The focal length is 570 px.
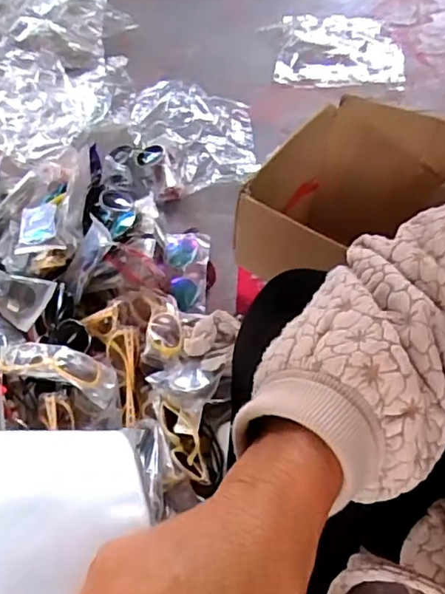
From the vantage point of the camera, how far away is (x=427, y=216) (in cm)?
34.9

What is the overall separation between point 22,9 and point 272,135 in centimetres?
70.5

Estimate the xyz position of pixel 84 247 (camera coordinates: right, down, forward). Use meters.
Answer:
(-0.217, -0.078, 0.889)

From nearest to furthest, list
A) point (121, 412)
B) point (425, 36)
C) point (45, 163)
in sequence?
point (121, 412), point (45, 163), point (425, 36)

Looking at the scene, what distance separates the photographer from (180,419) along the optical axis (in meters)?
0.772

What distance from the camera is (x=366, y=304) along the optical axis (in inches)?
11.13

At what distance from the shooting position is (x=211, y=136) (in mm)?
1187

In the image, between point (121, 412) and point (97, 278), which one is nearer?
point (121, 412)

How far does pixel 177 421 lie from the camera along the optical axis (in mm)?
772

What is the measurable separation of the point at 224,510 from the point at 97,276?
2.450 feet

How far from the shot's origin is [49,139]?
109.7 cm

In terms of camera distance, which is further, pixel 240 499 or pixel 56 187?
pixel 56 187

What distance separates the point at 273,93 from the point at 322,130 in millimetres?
550

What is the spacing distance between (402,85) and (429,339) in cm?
133.8

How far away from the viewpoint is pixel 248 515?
21.5 centimetres

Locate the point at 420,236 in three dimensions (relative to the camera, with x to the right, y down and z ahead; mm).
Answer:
(115, -35, 341)

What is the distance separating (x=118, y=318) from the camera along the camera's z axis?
82.6 centimetres

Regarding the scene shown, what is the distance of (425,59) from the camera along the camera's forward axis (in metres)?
1.580

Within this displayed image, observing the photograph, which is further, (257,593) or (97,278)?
(97,278)

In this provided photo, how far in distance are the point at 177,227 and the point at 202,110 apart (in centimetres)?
29.9

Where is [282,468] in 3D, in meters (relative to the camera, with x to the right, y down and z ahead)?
(0.025, 0.072, 0.237)

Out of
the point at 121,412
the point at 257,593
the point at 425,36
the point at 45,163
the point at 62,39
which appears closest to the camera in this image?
the point at 257,593

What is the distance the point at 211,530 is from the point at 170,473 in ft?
1.766
